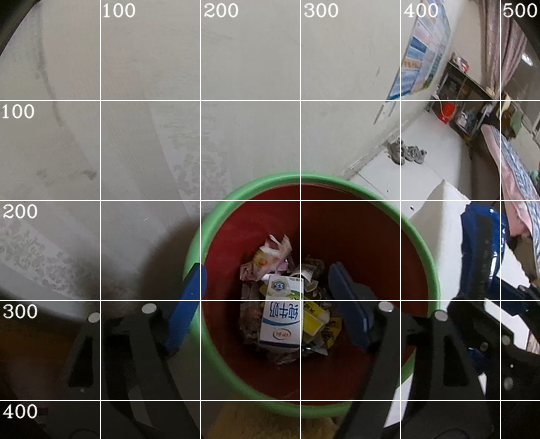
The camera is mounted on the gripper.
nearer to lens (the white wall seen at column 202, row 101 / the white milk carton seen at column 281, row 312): The white wall.
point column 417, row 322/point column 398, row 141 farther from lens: Point column 398, row 141.
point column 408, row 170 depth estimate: 986 millimetres.
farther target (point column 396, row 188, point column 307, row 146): Point column 396, row 188.
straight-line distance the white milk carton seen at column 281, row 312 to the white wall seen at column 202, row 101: 263 millimetres.
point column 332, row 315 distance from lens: 304 millimetres.
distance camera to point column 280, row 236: 298 millimetres.
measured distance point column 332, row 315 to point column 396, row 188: 846 millimetres.
